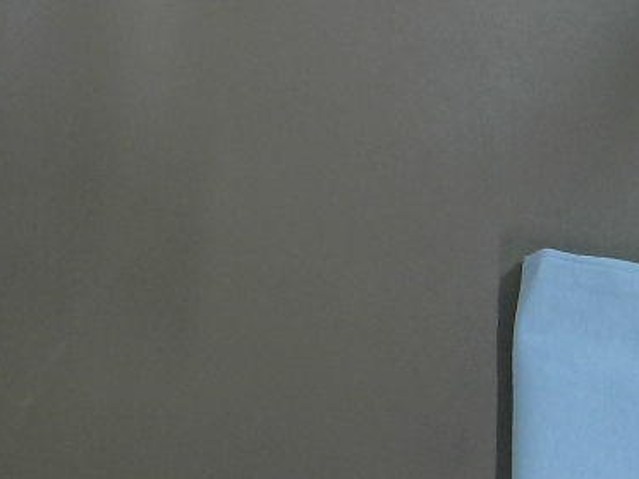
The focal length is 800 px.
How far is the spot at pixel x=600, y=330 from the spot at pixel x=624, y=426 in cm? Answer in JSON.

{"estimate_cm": 3.7}

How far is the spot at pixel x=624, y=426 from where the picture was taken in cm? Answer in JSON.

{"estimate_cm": 32.0}

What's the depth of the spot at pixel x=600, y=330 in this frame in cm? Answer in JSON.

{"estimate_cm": 33.0}

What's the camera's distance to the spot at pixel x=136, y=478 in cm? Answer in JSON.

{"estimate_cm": 28.1}

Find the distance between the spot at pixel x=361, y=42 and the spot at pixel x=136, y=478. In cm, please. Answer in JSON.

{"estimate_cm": 20.4}

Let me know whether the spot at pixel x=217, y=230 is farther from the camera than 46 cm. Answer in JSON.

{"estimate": false}

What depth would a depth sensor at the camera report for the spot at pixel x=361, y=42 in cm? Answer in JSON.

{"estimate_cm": 35.4}

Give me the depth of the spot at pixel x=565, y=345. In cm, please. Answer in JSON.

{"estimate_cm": 32.6}

